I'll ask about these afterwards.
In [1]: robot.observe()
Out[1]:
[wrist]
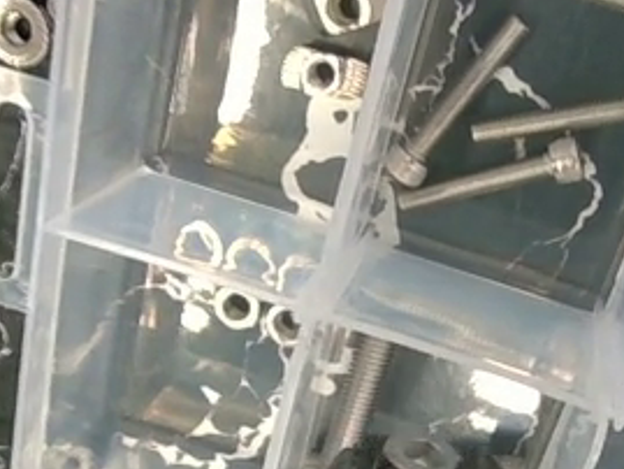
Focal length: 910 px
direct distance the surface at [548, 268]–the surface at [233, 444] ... 83 millimeters
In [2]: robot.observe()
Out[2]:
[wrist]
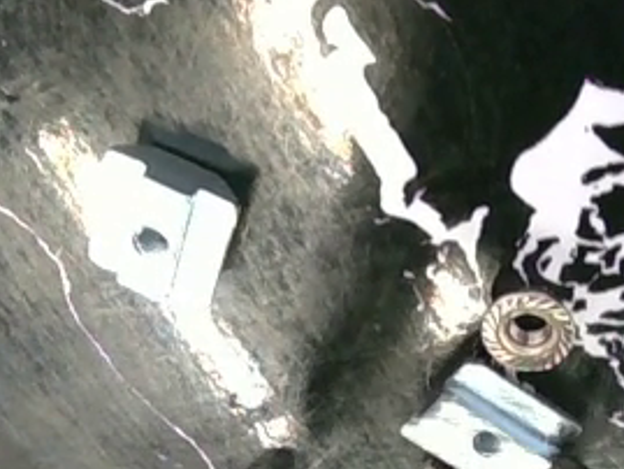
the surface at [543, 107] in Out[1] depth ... 166 millimeters
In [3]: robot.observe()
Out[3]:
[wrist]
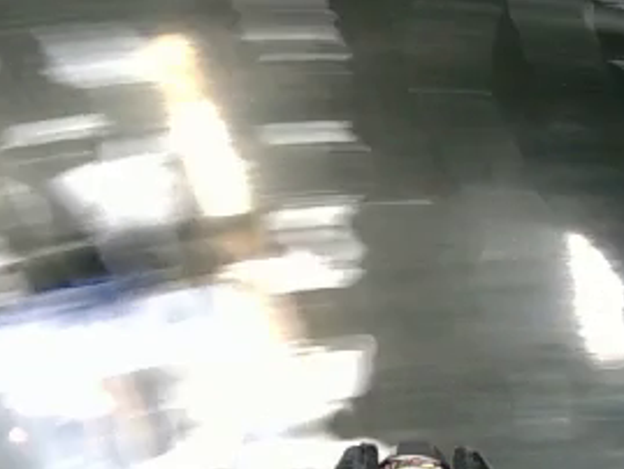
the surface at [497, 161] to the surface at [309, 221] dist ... 45 millimeters
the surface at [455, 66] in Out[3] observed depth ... 193 millimeters
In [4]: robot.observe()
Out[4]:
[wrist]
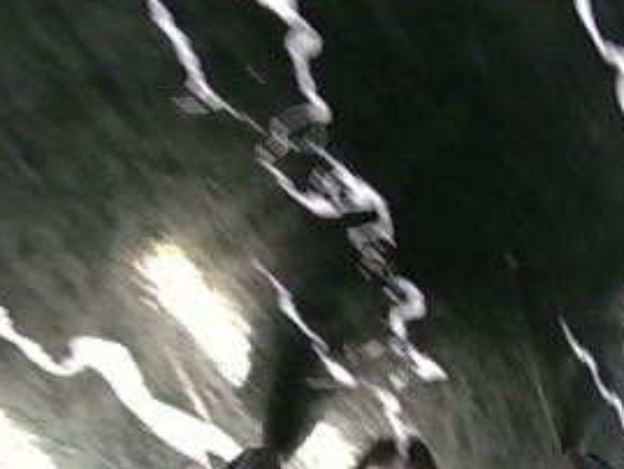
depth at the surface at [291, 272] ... 142 millimeters
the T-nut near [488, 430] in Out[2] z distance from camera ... 140 millimeters
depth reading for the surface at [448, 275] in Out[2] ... 131 millimeters
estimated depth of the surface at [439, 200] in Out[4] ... 135 millimeters
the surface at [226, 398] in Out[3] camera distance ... 235 millimeters
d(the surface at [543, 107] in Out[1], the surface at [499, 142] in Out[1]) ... 10 millimeters
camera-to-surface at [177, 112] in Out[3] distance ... 210 millimeters
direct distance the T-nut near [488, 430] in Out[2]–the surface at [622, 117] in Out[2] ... 54 millimeters
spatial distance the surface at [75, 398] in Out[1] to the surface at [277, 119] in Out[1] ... 74 millimeters
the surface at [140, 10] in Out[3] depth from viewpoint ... 204 millimeters
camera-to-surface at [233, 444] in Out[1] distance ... 208 millimeters
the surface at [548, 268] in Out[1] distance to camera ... 175 millimeters
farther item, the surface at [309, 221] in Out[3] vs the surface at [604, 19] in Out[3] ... the surface at [309, 221] in Out[3]
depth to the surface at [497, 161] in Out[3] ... 198 millimeters
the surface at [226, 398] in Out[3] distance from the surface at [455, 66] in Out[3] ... 102 millimeters
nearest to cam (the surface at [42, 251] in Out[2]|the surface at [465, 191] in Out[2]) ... the surface at [465, 191] in Out[2]
